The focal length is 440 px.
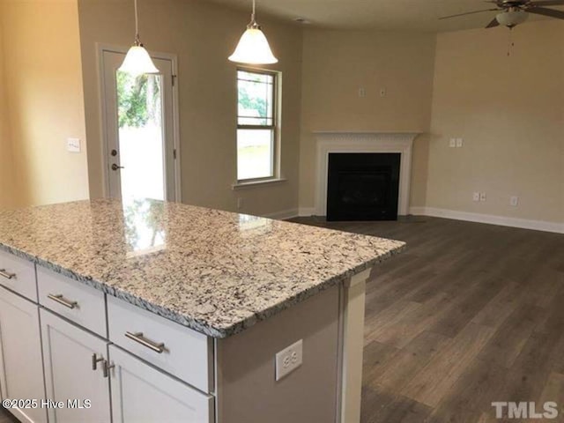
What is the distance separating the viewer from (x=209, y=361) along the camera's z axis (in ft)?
3.58

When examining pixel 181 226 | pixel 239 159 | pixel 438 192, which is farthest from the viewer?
pixel 438 192

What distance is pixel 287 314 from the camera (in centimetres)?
130

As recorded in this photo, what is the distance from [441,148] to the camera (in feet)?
22.0

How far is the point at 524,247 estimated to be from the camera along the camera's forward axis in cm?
514

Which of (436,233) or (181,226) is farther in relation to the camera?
(436,233)

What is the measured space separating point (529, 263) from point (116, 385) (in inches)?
171

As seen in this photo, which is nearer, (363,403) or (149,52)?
(363,403)

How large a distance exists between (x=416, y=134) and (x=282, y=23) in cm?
249

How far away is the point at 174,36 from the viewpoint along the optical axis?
15.1 ft

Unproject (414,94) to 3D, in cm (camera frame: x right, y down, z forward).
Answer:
(197, -173, 657)

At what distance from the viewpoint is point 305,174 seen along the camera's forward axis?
21.9ft

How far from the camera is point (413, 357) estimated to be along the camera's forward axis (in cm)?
267

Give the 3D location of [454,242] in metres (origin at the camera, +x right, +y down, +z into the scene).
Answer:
(2.07, 0.38, 5.31)

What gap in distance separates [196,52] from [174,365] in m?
4.36

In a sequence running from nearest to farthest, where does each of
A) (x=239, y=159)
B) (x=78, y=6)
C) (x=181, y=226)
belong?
(x=181, y=226) < (x=78, y=6) < (x=239, y=159)

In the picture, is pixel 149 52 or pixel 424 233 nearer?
pixel 149 52

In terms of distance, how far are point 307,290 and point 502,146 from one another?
5.88 m

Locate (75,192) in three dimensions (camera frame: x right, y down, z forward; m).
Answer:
(-1.97, -0.18, 4.21)

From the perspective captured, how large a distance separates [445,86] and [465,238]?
240 centimetres

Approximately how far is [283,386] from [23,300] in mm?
1109

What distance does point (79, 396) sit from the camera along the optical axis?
5.16ft

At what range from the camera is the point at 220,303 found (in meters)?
1.15
